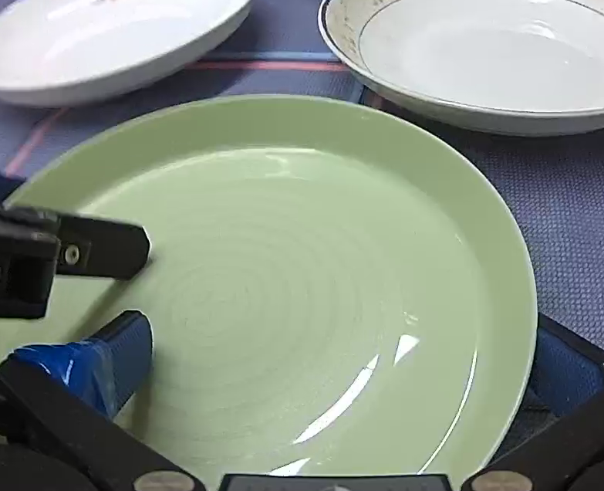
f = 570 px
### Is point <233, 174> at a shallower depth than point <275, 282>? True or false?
false

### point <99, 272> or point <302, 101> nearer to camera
Of point <302, 101> and point <99, 272>, the one nearer the lens is point <99, 272>.

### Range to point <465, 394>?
The camera is separated from point <465, 394> by 139 millimetres.

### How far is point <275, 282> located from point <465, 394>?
Between point <275, 282> and point <465, 394>, the distance is 67 millimetres.

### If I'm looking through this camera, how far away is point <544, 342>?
The z-distance from the camera to point <544, 342> is 117 millimetres.

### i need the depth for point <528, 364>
The camera sees point <528, 364> at a depth of 118 millimetres.

